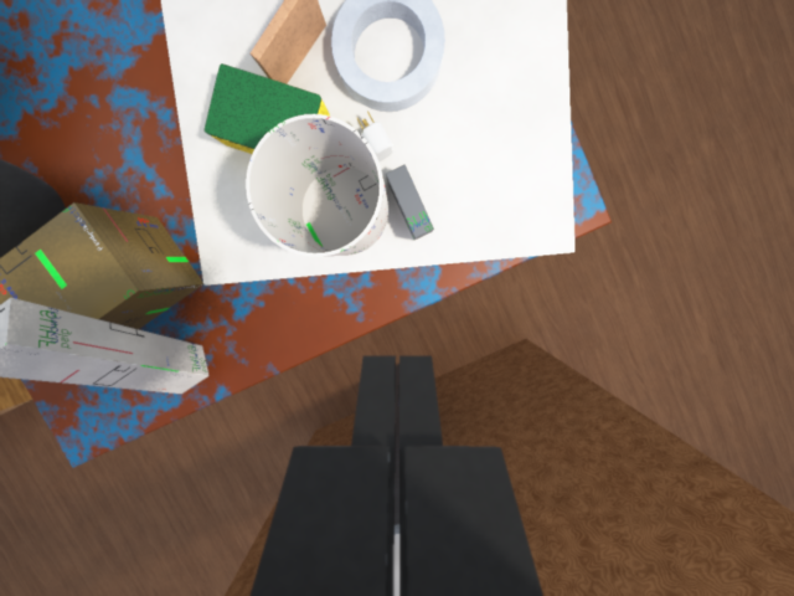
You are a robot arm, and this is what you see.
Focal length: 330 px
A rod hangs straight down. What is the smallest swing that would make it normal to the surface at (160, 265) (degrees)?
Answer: 90°
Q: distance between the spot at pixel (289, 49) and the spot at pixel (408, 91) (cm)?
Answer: 12.6 centimeters
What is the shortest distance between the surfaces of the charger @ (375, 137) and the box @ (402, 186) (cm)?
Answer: 2.3 centimeters
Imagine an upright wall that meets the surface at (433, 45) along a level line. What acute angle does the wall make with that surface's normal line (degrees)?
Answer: 0°
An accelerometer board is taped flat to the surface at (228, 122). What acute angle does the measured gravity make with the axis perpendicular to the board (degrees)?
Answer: 0°
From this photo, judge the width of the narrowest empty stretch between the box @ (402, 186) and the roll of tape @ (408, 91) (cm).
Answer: 6.7 centimeters
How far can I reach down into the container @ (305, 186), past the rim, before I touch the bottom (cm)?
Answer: 12.2 centimeters
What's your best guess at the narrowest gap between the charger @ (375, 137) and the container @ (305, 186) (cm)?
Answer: 1.2 centimeters
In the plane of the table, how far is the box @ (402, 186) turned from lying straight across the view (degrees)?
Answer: 65°
